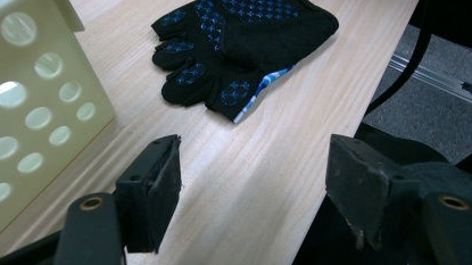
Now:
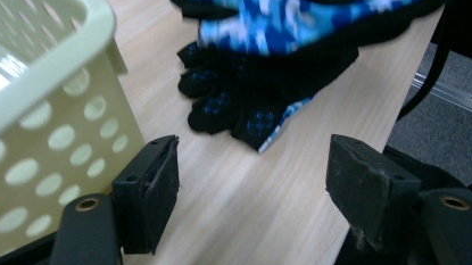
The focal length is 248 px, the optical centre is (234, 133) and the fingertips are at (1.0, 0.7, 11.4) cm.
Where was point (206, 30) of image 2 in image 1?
out of view
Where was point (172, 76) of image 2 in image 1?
[146, 49]
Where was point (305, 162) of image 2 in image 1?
[282, 131]
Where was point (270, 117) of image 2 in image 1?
[245, 87]
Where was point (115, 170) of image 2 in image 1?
[83, 140]
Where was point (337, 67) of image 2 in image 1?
[316, 38]
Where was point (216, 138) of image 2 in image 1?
[191, 110]
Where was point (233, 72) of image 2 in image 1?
[209, 43]
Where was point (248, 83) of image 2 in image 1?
[224, 53]
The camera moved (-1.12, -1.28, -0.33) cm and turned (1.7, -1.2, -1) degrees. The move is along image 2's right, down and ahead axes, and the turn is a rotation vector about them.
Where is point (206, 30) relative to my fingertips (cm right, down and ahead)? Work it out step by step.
Match in image 1: out of view, so can't triangulate
Estimated depth ~ 12.0 cm
Right of the camera = (x - centre x) * depth / focal length = (206 - 234) * 12.0 / 248 = -1.4 cm
Down from the camera = (y - centre y) * depth / focal length = (30 - 133) * 12.0 / 248 = -5.0 cm
From the fingertips = (right, down, depth) - fingertips = (-1.4, -5.0, 12.0) - (1.0, 0.7, 11.4) = (-2.4, -5.7, 0.6) cm
If I closed now, would that point be between the fingertips? no
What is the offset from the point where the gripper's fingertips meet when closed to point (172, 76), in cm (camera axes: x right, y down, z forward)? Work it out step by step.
Match in image 1: (146, 49)
Lens distortion: small
Without the rotation = (146, 49) rotated by (-1.7, 1.2, 1) degrees = (154, 56)
Parallax in y = 56 - 76 = -20 px
Pixels from centre = 56 - 133 = -77 px
Depth = (focal length * move down - pixels from centre * move ahead) / parallax = (248 * (-1.28) - (-77) * (-0.33)) / (-20) = (-317.44 - 25.41) / (-20) = -342.85 / (-20) = 17.1 cm
Right of the camera = (x - centre x) * depth / focal length = (172 - 234) * 17.1 / 248 = -4.3 cm
Down from the camera = (y - centre y) * depth / focal length = (76 - 133) * 17.1 / 248 = -3.9 cm
From the fingertips = (right, down, depth) - fingertips = (-4.3, -3.9, 17.1) - (1.0, 0.7, 11.4) = (-5.3, -4.6, 5.7) cm
If I closed now, would that point be between the fingertips? no
